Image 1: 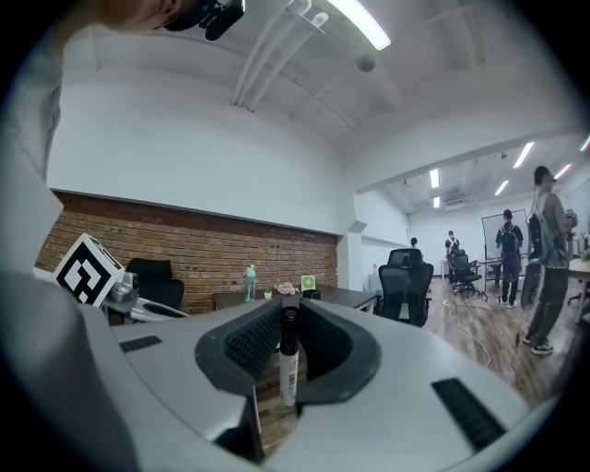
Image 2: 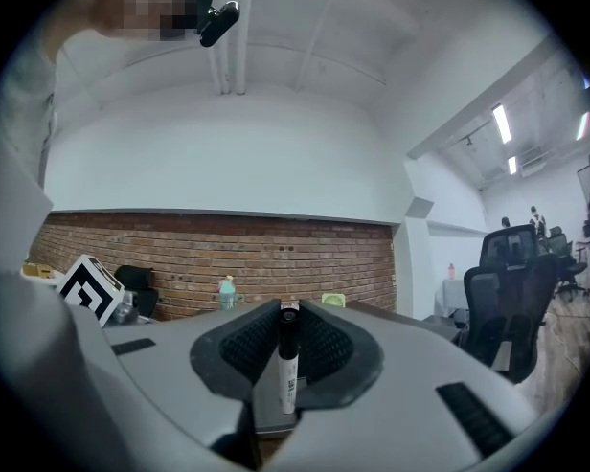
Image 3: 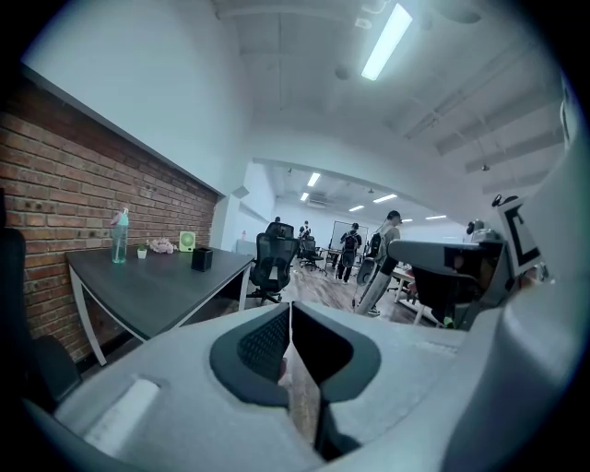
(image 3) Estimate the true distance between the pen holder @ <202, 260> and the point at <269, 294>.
Just about 155 centimetres.
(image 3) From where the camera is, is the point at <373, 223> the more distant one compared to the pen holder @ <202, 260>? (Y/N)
Y
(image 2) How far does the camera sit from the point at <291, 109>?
I'd estimate 120 centimetres.
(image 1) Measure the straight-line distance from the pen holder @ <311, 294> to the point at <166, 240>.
I get 117 centimetres.
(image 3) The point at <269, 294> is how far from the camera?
I'd say 202 centimetres.
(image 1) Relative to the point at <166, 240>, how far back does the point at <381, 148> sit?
Just about 83 centimetres.
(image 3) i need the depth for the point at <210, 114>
Its depth is about 100 centimetres.
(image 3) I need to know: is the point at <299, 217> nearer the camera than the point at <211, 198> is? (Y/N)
N
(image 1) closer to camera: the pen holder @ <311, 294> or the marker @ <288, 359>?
Closer: the marker
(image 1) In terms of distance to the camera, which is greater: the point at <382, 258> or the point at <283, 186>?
The more distant is the point at <382, 258>.
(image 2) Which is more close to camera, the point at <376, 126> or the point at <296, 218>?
It's the point at <296, 218>.
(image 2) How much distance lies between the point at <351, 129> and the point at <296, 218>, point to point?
The distance is about 126 centimetres.
